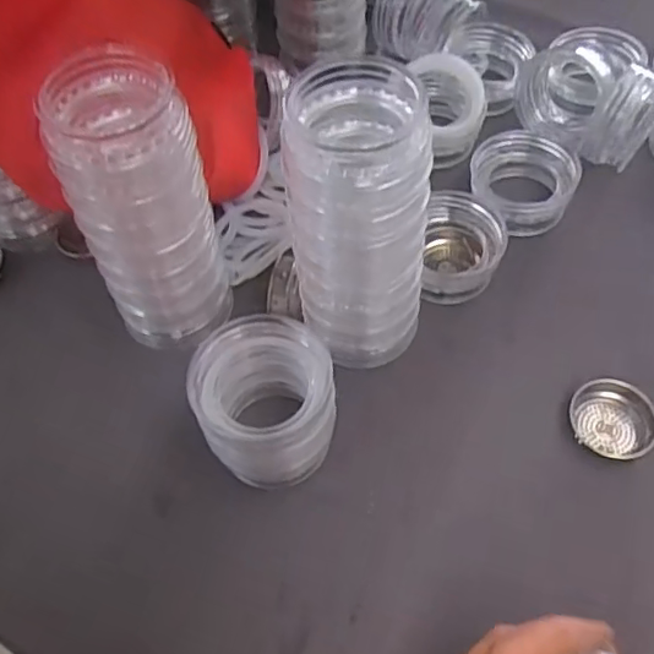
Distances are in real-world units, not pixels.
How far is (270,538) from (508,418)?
0.144 m

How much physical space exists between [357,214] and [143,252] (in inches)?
4.84

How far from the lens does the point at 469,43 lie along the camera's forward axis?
535 mm

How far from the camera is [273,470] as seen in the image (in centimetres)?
35.2

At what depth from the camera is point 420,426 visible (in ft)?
1.260

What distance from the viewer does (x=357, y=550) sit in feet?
1.143

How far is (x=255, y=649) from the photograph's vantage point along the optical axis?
326 mm

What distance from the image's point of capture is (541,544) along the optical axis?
0.352 meters

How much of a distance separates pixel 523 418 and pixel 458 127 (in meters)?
0.219

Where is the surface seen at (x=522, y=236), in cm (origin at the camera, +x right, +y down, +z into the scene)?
(13.1, -6.0, 46.1)

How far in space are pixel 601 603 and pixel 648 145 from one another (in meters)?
0.325

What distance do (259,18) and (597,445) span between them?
422 mm

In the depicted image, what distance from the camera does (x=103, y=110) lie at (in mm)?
347

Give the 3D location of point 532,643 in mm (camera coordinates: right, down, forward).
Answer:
(73, 113, 246)

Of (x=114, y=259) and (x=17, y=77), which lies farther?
(x=114, y=259)

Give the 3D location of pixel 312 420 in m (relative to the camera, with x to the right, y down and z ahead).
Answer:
(-0.007, 0.047, 0.344)

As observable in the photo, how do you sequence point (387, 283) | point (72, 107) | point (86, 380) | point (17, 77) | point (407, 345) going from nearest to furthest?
point (17, 77)
point (72, 107)
point (387, 283)
point (407, 345)
point (86, 380)

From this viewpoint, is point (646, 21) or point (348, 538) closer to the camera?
point (348, 538)

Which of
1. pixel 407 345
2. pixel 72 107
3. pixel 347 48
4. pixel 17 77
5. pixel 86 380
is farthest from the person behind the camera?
pixel 347 48

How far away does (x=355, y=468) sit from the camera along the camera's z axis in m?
0.373

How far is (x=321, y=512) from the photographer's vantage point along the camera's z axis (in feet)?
1.184

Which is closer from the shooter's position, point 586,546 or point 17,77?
point 17,77

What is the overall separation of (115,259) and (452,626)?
25.4 centimetres
